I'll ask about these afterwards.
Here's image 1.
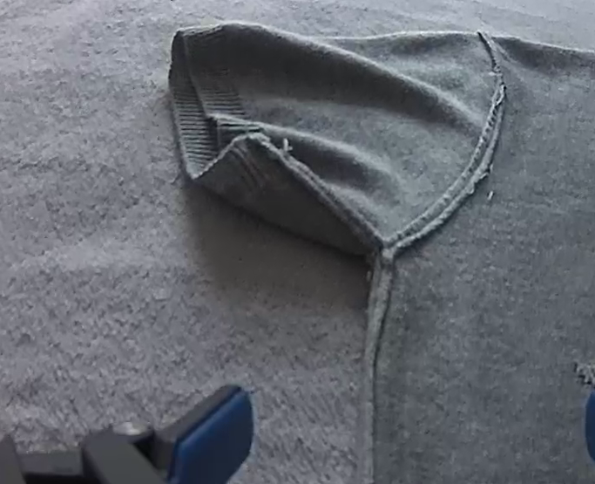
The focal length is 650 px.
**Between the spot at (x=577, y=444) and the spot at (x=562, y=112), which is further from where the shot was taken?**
spot at (x=562, y=112)

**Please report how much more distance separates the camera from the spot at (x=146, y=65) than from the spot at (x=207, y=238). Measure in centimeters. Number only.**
7.2

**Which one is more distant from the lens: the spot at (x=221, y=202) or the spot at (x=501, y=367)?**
spot at (x=221, y=202)

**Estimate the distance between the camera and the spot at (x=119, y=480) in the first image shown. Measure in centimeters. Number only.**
8.4

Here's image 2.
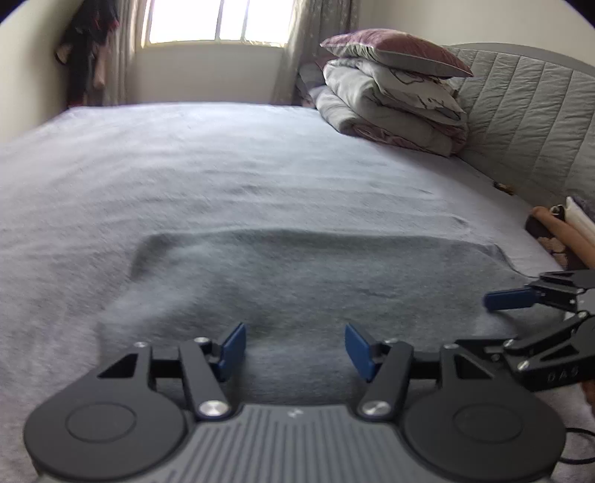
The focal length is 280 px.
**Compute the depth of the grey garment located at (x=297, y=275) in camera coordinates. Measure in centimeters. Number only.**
22.3

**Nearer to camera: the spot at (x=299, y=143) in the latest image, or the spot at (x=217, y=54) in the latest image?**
spot at (x=299, y=143) in the latest image

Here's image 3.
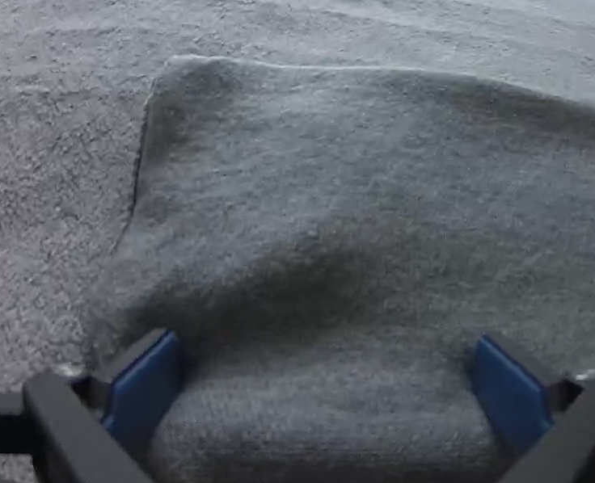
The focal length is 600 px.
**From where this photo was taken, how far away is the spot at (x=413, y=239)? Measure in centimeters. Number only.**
17.9

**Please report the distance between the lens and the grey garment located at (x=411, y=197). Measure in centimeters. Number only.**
19.3

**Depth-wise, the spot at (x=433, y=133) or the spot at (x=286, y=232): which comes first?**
spot at (x=286, y=232)

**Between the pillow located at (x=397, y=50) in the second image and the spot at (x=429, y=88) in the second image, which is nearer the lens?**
pillow located at (x=397, y=50) in the second image

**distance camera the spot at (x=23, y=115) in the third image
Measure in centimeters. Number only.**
23.2

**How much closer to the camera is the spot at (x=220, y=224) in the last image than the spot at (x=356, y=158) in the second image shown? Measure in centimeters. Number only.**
44.7

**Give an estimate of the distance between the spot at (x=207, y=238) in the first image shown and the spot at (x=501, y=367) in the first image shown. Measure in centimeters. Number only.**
11.3

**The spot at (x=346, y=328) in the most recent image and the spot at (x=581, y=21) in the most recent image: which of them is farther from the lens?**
spot at (x=581, y=21) in the most recent image

